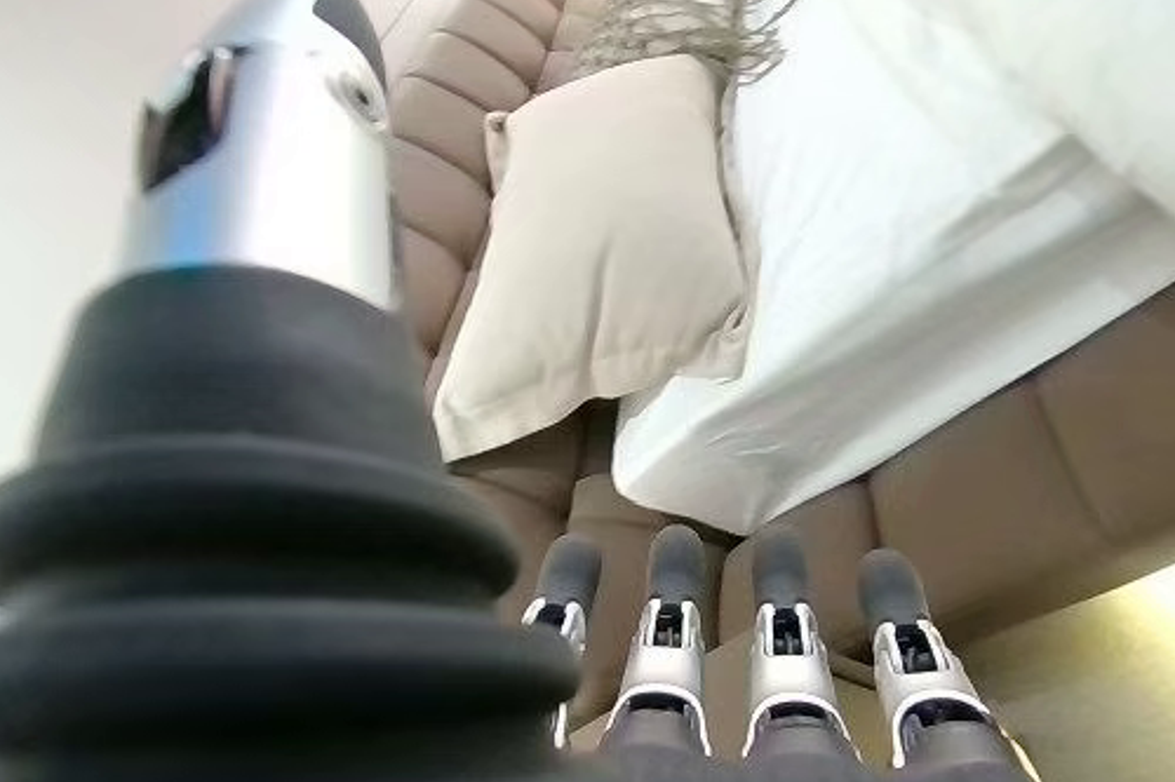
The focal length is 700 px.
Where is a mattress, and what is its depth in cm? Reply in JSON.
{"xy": [936, 238], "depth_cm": 55.3}
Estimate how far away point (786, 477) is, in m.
0.80
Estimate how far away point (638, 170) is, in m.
0.82
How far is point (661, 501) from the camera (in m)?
0.86
